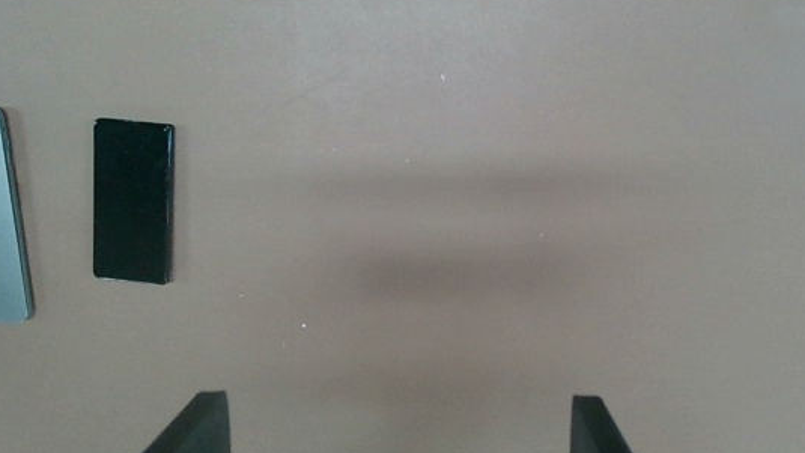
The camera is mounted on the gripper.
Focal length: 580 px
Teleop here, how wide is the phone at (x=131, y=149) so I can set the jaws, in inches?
2.9 in
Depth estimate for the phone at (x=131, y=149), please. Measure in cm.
54.9 cm
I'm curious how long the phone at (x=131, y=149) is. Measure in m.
0.156 m
